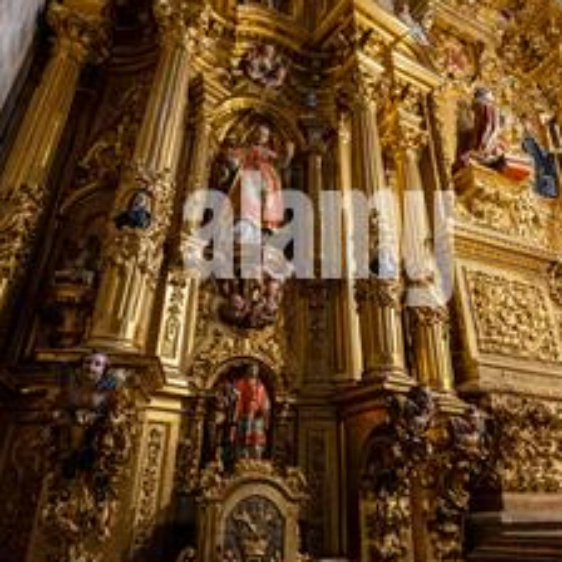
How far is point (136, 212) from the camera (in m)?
3.730
